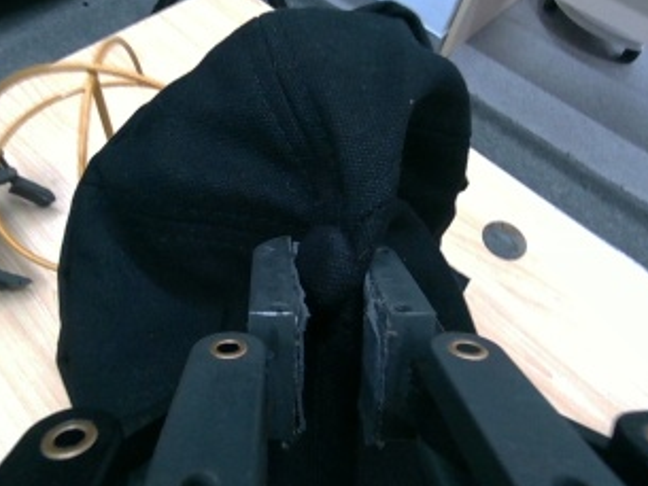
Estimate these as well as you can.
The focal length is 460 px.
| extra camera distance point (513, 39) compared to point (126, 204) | 1589 millimetres |
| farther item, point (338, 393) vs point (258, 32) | point (258, 32) |
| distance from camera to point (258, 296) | 82 millimetres |
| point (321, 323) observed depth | 93 millimetres |
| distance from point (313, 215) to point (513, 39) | 1901 millimetres |
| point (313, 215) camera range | 104 millimetres |
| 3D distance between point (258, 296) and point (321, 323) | 18 millimetres |
